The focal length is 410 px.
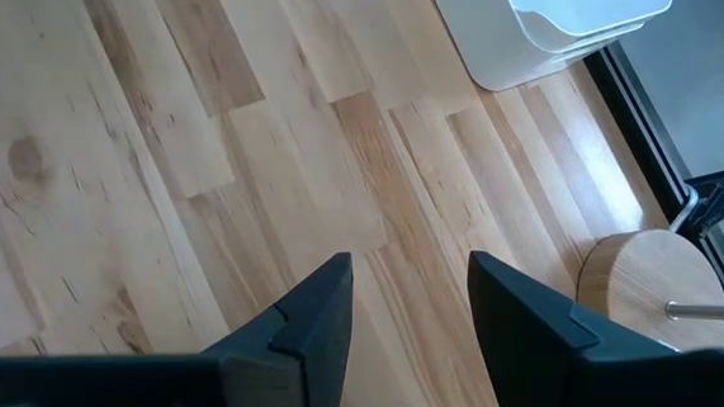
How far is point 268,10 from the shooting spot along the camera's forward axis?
1.084 ft

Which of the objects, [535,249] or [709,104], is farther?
[709,104]

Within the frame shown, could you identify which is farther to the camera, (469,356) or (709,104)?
(709,104)

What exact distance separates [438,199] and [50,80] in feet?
0.941

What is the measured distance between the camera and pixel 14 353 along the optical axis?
0.791 ft

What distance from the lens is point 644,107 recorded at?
1.353 feet

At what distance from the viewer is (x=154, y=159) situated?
284 mm

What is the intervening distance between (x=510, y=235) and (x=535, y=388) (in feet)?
0.985

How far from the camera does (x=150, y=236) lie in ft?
0.897

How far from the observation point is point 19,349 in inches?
9.53

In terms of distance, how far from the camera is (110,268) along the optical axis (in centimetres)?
26.3

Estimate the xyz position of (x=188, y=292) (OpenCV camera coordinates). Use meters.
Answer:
(-0.113, 0.058, 0.274)

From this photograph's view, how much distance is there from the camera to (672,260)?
35.6cm

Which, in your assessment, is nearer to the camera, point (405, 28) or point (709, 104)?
point (405, 28)

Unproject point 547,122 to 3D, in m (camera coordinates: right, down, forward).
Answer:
(0.180, -0.079, 0.392)

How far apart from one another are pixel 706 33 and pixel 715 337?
2407 mm

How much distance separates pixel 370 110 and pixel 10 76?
0.797ft

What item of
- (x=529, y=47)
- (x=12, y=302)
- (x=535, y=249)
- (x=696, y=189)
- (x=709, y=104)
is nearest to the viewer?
(x=12, y=302)

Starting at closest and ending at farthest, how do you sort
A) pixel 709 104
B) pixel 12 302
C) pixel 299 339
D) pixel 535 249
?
pixel 299 339
pixel 12 302
pixel 535 249
pixel 709 104

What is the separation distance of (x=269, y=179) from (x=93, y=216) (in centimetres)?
11.3

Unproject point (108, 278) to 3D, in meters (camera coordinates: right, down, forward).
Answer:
(-0.158, 0.047, 0.262)

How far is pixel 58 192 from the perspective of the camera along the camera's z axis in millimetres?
263

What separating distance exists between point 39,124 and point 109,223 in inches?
3.04
